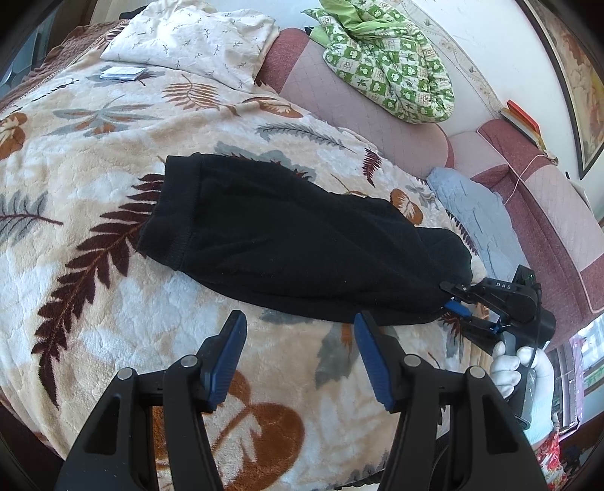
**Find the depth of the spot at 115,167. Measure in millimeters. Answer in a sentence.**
The camera sees the spot at 115,167 at a depth of 152 millimeters.

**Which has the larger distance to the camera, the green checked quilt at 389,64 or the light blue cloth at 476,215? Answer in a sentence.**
From the camera's viewpoint, the farther of the green checked quilt at 389,64 and the light blue cloth at 476,215 is the light blue cloth.

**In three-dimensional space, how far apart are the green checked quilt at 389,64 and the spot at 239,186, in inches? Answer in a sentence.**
From the green checked quilt at 389,64 to the spot at 239,186 it is 22.7 inches.

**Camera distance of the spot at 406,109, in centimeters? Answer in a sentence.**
The spot at 406,109 appears at a camera distance of 50.8 centimeters.

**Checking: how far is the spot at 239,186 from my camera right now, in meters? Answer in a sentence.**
Measured from the camera, the spot at 239,186 is 0.197 meters away.

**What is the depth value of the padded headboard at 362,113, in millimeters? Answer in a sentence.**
Seen from the camera, the padded headboard at 362,113 lies at a depth of 566 millimeters.

